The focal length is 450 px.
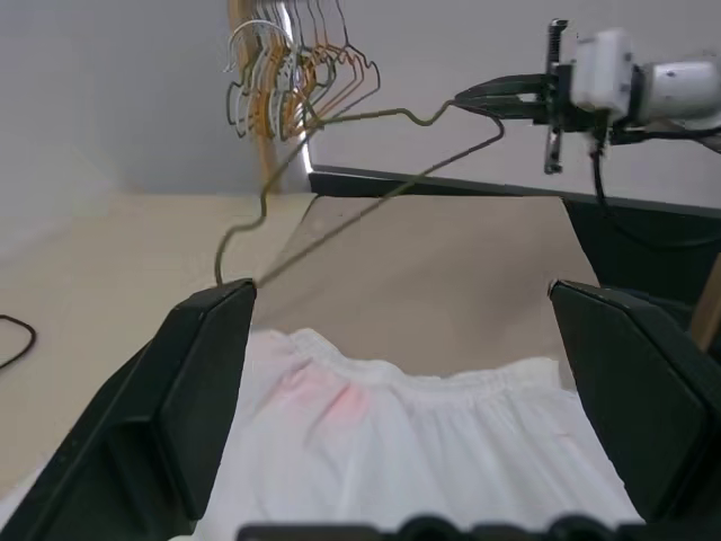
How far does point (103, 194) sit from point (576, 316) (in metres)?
0.910

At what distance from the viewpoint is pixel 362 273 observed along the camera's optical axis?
1.786 feet

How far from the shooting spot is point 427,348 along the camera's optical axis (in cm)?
41.8

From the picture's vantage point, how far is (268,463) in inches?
12.25

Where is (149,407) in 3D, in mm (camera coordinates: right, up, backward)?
(-28, -19, -61)

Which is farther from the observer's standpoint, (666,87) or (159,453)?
(666,87)

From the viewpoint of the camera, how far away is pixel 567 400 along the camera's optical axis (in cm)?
33.0

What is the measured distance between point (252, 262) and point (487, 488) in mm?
412

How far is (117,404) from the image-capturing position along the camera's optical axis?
6.2 cm

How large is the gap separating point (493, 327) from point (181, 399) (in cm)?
40.3

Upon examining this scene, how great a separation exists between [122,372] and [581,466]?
311mm

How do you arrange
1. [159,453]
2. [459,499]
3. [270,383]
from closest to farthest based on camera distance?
1. [159,453]
2. [459,499]
3. [270,383]

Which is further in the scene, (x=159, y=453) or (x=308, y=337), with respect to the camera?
(x=308, y=337)

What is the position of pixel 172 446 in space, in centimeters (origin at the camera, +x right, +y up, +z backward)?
(-2.6, -2.5, -6.3)

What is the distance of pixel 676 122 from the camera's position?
0.332 m

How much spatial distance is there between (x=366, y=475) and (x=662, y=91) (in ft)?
1.141

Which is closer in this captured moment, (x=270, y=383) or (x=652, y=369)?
(x=652, y=369)

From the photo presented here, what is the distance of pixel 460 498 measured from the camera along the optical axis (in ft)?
0.926

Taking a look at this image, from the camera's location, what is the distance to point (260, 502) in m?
0.288

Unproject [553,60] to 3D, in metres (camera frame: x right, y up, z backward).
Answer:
(0.155, 0.166, -0.342)

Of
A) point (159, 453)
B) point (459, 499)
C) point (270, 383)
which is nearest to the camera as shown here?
point (159, 453)

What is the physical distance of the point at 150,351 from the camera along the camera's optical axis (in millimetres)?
70

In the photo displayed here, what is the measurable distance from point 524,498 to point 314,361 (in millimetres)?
206
